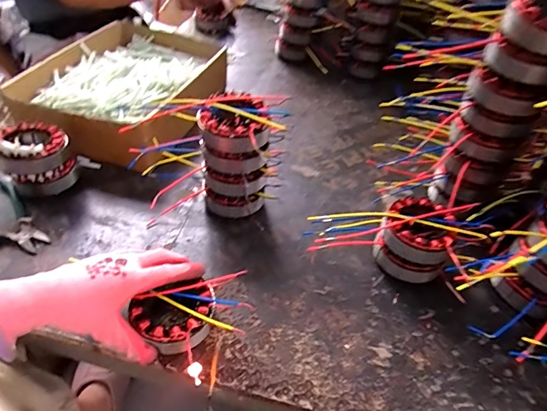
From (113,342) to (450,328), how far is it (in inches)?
14.20

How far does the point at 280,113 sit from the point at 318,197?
168 mm

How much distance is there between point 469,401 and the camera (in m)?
0.386

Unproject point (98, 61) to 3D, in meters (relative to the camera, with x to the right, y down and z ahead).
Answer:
(-0.312, -0.257, 0.694)

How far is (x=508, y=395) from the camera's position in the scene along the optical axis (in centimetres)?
39.4

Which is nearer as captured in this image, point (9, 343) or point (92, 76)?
point (9, 343)

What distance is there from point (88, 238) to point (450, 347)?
1.481 feet

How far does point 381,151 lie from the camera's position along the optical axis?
2.224ft

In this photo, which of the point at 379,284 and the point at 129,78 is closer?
the point at 379,284

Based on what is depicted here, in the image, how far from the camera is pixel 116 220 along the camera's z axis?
0.526 metres

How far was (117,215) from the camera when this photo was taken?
1.749ft

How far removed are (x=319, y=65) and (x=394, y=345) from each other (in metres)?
0.659

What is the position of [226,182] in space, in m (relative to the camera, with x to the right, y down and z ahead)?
(-0.060, -0.030, 0.497)

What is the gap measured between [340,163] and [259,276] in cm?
27.0

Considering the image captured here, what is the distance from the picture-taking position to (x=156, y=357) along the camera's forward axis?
389 mm

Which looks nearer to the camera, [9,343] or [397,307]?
[9,343]

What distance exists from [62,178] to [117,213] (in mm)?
95

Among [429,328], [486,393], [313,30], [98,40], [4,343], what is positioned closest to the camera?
[4,343]

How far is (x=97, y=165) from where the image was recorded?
60.4 cm

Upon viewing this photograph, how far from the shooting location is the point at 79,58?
0.686 metres

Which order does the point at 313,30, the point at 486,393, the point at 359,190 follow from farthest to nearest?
the point at 313,30
the point at 359,190
the point at 486,393

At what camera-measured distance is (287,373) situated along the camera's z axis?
1.301 feet

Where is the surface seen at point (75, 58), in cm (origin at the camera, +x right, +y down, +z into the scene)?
(-34.6, -25.7, 68.3)
